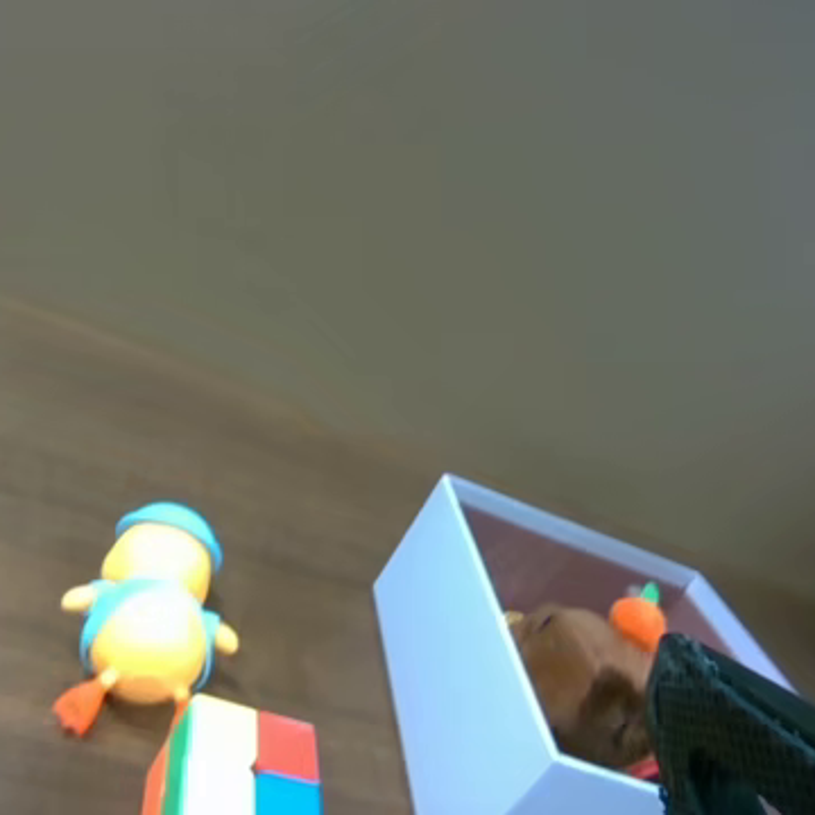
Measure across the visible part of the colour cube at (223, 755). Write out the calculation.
Actual span ≈ 5.6 cm
Edge pixels: (159, 755), (315, 755)
Span in the image = 315 - 159 = 156 px
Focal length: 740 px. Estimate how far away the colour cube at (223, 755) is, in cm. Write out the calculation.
Depth = focal length * actual span / span in the image = 740 * 5.6 / 156 = 26.6 cm
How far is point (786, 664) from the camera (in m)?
0.623
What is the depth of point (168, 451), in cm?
49.5
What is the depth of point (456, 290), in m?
0.613
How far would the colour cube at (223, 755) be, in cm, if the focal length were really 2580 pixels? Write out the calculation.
Depth = focal length * actual span / span in the image = 2580 * 5.6 / 156 = 92.6 cm
